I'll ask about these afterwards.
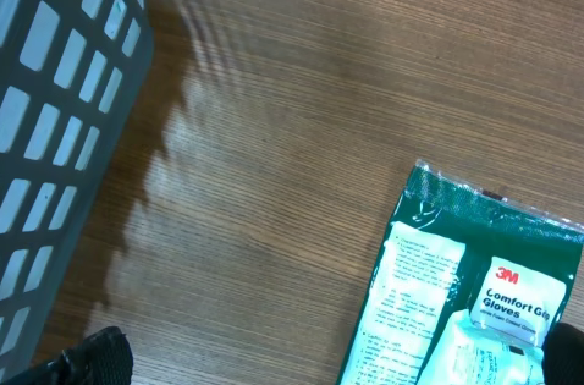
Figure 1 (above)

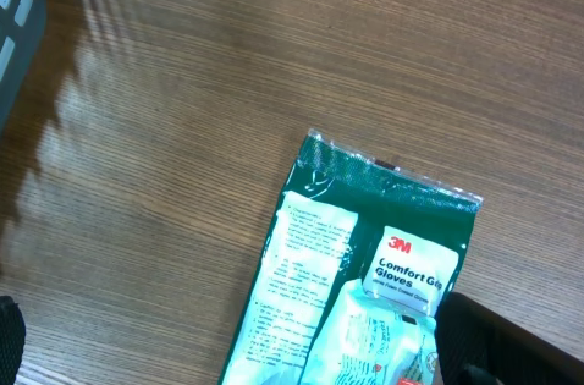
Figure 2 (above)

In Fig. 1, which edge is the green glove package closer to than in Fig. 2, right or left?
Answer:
Right.
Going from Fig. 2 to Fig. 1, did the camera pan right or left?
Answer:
Left.
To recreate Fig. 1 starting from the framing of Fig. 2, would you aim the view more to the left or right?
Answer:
Left.
